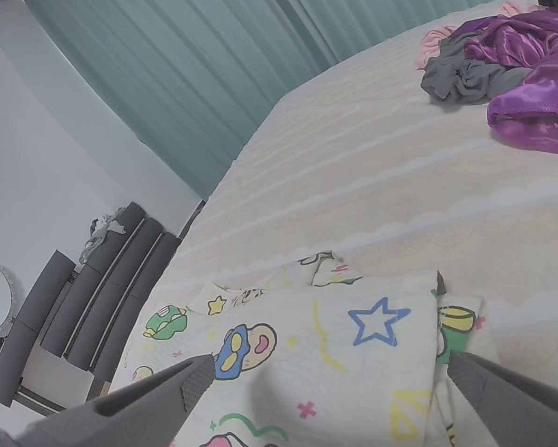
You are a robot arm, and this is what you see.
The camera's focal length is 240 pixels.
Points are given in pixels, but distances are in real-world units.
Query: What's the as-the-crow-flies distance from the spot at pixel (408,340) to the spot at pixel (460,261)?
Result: 0.07 meters
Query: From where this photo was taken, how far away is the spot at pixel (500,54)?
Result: 0.15 meters
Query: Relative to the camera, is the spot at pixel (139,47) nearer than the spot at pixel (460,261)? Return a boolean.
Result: false
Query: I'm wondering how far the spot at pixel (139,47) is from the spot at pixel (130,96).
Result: 0.40 meters
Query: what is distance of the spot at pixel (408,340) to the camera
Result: 0.08 meters
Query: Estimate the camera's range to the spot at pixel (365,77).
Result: 0.52 meters
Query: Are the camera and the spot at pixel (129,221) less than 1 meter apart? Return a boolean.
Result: false
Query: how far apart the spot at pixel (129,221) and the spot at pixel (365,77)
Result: 1.82 meters
